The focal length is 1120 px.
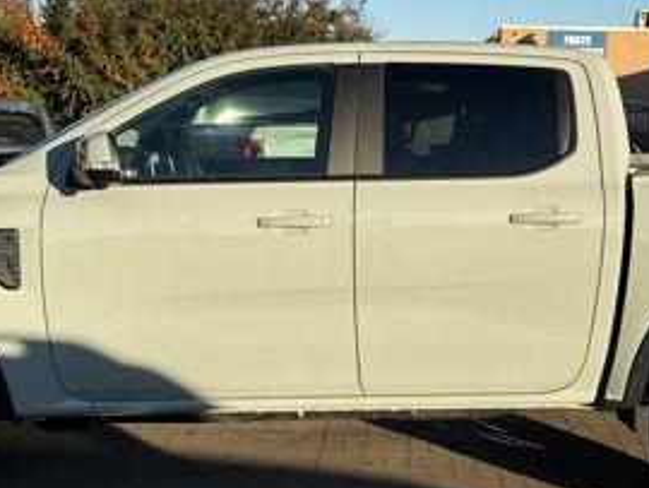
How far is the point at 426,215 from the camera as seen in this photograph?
442 cm

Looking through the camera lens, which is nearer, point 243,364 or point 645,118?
point 243,364

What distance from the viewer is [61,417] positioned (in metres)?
4.56

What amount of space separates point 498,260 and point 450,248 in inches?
7.8

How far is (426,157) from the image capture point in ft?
15.0

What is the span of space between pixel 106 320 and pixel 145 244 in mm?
346

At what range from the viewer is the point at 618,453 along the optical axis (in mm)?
5723

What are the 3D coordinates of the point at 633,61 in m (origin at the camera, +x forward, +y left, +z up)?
(40.82, -11.32, 6.69)

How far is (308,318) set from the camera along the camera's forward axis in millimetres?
4463

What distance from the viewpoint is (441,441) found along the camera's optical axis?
19.4ft

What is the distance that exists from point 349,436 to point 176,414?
1658 millimetres

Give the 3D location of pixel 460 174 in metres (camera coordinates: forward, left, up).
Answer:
(4.53, -0.55, 0.28)

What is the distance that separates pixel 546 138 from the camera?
461 centimetres

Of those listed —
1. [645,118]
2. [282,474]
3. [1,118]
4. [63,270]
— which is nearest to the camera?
[63,270]

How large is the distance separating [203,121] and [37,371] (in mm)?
1197

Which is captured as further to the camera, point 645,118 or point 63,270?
point 645,118

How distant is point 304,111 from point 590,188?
1202 mm

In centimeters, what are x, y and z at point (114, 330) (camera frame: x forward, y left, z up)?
(446, 83, -34)

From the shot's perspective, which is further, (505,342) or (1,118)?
(1,118)

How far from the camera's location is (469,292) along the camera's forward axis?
445cm

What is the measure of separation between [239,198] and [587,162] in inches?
55.9

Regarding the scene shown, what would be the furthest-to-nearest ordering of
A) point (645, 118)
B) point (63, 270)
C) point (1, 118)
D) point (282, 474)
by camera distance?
point (645, 118), point (1, 118), point (282, 474), point (63, 270)

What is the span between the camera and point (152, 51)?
786 inches
